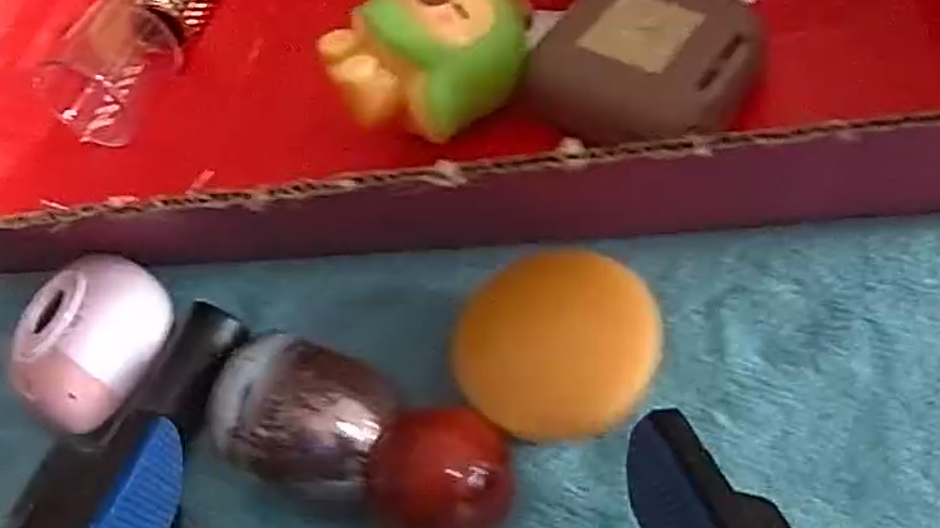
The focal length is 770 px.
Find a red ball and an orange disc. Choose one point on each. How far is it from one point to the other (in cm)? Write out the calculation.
Red ball: at (442, 468), depth ≈ 12.1 cm
Orange disc: at (560, 338), depth ≈ 13.0 cm
Offset in the image plane ≈ 2.9 cm
Depth offset = 13.0 − 12.1 = 0.9 cm
Distance = √(offset in the image plane² + depth offset²) = √(2.9² + 0.9²) = 3.0 cm
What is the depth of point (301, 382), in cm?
13.8
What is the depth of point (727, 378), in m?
0.13
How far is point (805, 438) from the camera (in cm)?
12.0
